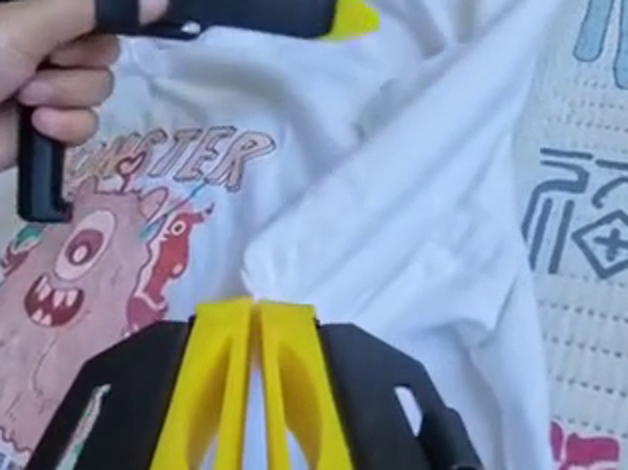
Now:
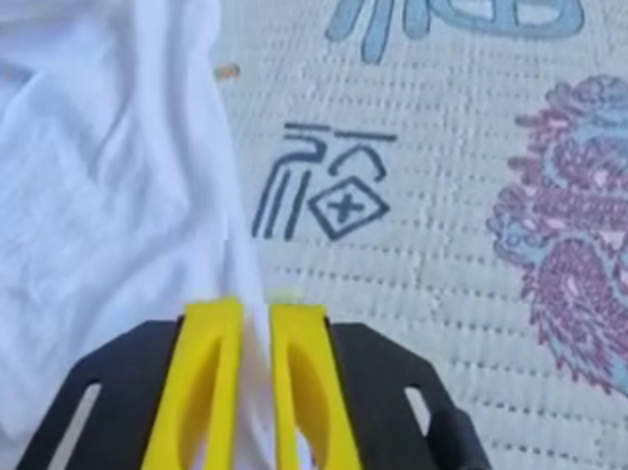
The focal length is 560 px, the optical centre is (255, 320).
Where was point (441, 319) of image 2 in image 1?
out of view
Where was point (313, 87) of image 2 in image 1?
[567, 110]
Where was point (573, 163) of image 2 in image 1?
out of view
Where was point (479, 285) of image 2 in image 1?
out of view
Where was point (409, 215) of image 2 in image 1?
out of view
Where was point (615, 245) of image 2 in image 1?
out of view
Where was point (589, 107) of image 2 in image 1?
out of view
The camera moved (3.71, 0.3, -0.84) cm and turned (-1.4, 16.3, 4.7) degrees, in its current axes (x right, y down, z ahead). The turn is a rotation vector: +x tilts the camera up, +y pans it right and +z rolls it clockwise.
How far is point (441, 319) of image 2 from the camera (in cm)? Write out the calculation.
In image 1: out of view, so can't triangulate
Depth ≈ 18.7 cm
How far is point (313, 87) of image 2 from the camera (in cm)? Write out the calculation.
In image 1: (567, 110)
Lens distortion: too large to triangulate
Depth ≈ 25.1 cm
